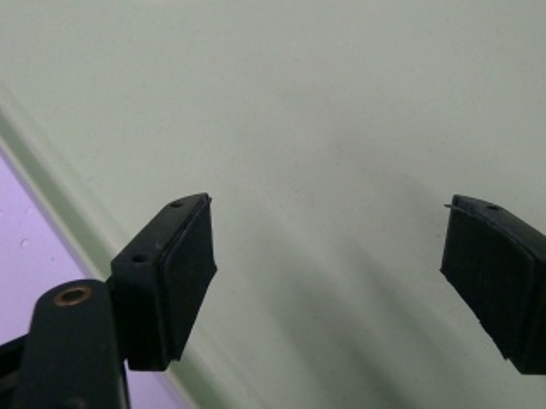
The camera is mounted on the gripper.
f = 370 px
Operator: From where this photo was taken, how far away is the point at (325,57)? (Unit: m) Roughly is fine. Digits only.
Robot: 0.17
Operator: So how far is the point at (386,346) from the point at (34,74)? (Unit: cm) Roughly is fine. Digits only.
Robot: 22
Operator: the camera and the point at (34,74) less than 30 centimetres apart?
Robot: Yes
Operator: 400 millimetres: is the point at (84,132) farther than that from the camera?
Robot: No
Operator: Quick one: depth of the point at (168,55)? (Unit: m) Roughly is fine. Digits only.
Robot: 0.19
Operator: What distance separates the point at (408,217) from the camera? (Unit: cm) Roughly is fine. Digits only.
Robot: 14
